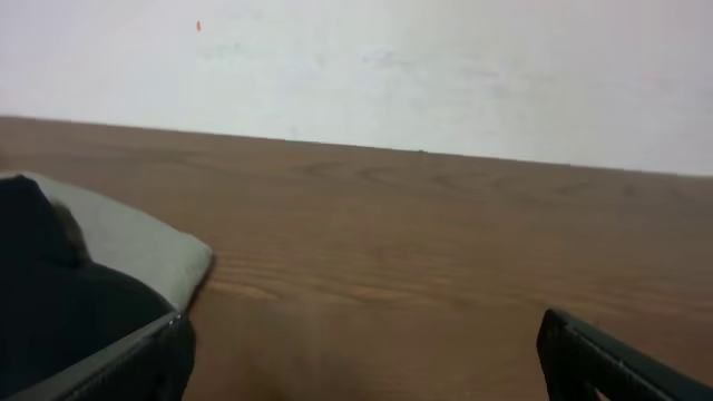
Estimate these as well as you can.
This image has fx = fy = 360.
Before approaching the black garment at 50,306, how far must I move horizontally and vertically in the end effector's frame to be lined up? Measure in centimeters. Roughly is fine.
16 cm to the left / 6 cm down
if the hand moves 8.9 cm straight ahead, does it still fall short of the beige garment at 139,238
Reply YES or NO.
YES
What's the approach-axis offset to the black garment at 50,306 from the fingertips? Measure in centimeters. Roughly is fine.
7 cm
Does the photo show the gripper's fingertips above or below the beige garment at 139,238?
below
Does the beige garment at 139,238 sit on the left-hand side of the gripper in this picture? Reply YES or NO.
YES
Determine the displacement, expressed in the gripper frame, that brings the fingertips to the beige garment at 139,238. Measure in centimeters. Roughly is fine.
18 cm to the left / 8 cm down / 18 cm forward
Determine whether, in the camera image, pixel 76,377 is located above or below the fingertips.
below
